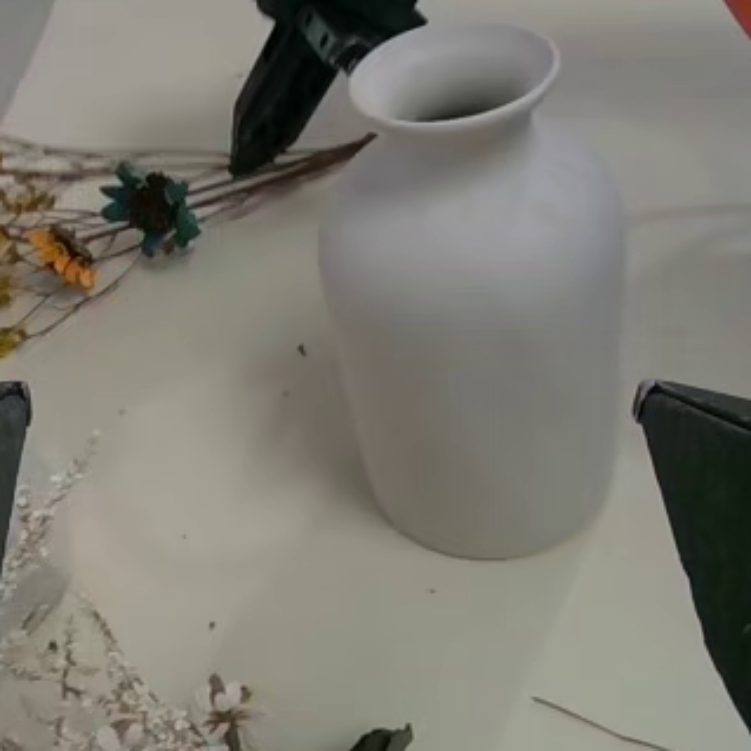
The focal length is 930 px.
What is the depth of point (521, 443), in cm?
23.7
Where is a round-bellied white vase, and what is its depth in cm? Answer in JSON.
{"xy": [474, 224], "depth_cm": 20.7}
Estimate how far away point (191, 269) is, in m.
0.40
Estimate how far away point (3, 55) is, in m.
0.62
